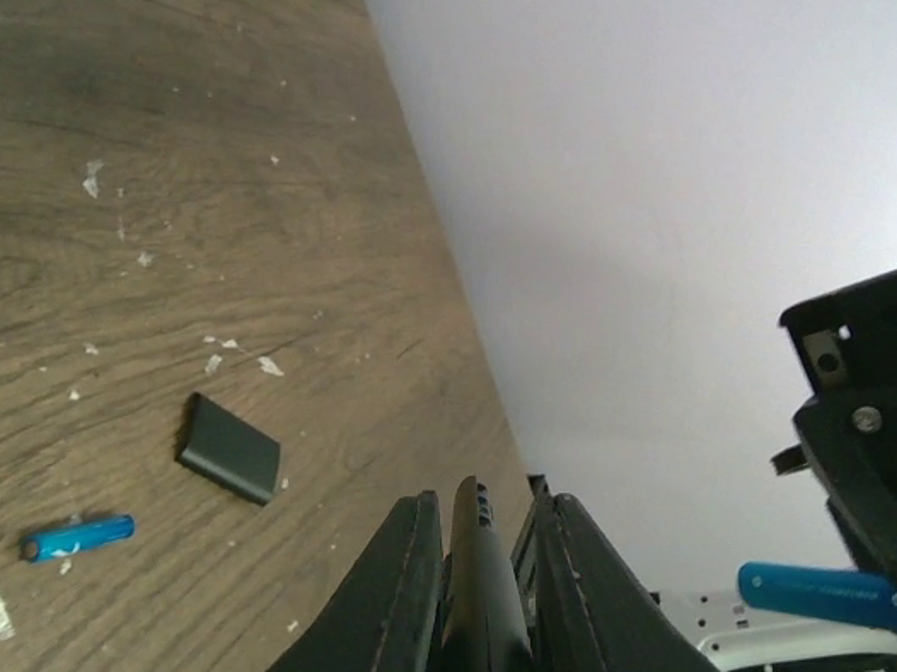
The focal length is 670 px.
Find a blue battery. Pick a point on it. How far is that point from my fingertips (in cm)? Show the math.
Where the fingertips would meet: at (486, 535), depth ≈ 9.5 cm
Blue battery: at (57, 543), depth ≈ 24.9 cm
Ahead = object depth − fingertip depth = 24.9 − 9.5 = 15.4 cm
Right of the fingertips ≈ -16.1 cm
Down from the fingertips ≈ 6.0 cm
Distance = √(ahead² + right² + down²) = √(15.4² + (-16.1)² + 6.0²) = 23.1 cm
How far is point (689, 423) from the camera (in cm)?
82.8
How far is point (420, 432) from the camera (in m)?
0.587
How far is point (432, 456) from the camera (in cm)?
59.6
